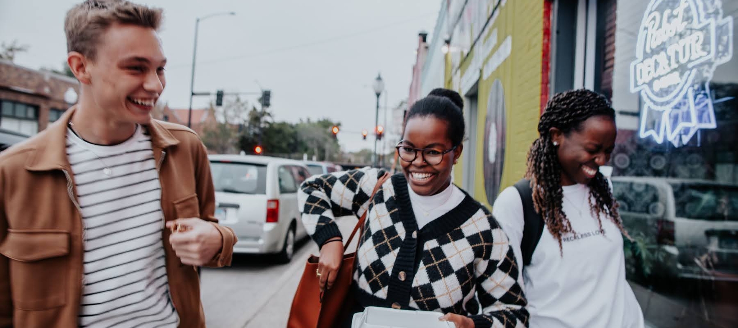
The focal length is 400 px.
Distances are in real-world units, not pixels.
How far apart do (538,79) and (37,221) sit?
3.38 metres

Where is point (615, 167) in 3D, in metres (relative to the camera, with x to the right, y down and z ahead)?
(1.90, 0.03, 3.10)

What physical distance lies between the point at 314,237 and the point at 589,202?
46.9 inches

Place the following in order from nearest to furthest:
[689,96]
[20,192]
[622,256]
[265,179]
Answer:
[20,192] < [622,256] < [689,96] < [265,179]

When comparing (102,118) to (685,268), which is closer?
(102,118)

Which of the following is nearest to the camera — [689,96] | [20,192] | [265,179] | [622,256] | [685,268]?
[20,192]

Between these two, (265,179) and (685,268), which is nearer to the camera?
(685,268)

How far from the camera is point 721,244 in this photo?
2541 millimetres

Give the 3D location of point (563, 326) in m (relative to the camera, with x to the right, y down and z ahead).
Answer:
(0.75, 0.63, 1.56)

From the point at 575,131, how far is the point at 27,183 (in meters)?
2.01

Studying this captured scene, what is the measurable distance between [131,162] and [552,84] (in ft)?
9.87

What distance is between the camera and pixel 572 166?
172cm

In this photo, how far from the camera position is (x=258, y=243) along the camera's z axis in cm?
588

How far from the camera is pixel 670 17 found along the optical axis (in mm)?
2471

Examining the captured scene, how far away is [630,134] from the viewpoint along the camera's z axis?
9.71 feet

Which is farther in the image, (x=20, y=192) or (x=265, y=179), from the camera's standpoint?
(x=265, y=179)

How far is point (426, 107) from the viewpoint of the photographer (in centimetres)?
153

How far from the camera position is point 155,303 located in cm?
146

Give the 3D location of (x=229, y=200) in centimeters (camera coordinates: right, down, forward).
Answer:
(-203, 53, 585)

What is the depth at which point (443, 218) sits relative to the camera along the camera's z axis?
1.52 metres

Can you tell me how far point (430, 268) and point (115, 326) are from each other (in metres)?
1.11

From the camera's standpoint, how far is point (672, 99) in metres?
2.45

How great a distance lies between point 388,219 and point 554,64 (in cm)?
242
